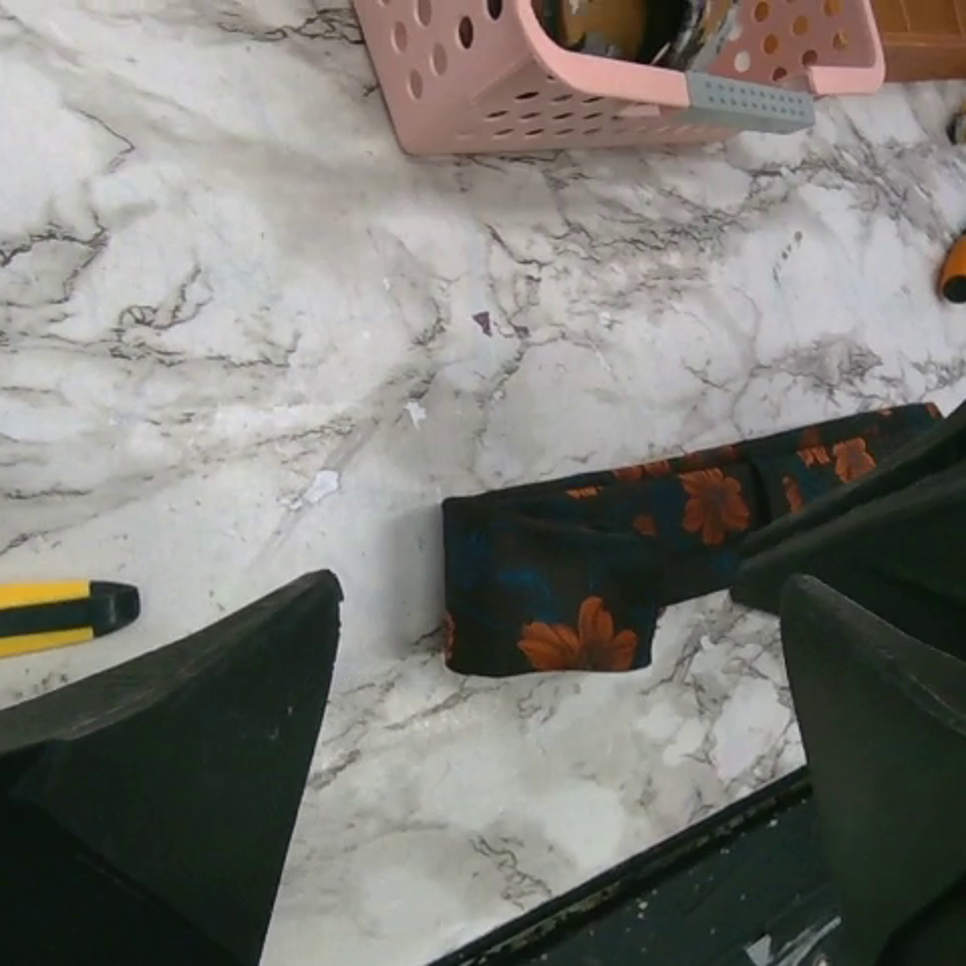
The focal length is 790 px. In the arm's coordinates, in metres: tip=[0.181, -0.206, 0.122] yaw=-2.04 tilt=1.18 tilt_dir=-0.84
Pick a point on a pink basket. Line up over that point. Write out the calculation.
Pink basket: at (473, 75)
Spot straight below the gripper: (316, 605)
Gap right in the image ≈ 0.015 m
Gap up in the image ≈ 0.151 m
Image right, in the arm's axes = (cos(yaw), sin(yaw)) = (cos(-2.04), sin(-2.04)) = (-0.452, -0.892)
Image up, in the arm's axes = (-sin(yaw), cos(yaw)) = (0.892, -0.452)
Move = gap right · image right + gap up · image up = 0.015 · (-0.452, -0.892) + 0.151 · (0.892, -0.452) = (0.128, -0.082) m
Goal = tip + move = (0.181, -0.206) + (0.128, -0.082) = (0.309, -0.288) m
Length of the move = √(0.128² + (-0.082)²) = 0.152 m
Lined up to begin with (within 0.02 m)? 0.152 ≥ 0.02, so no
